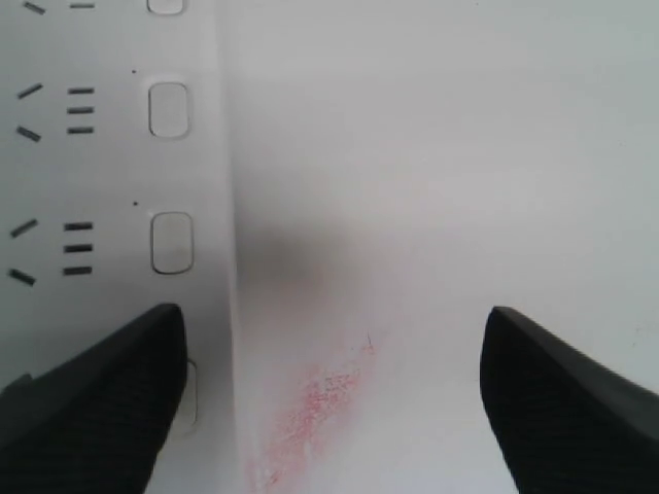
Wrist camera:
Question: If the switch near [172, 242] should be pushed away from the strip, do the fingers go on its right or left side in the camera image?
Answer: Left.

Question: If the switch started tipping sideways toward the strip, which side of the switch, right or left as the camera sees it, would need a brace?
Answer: Left.

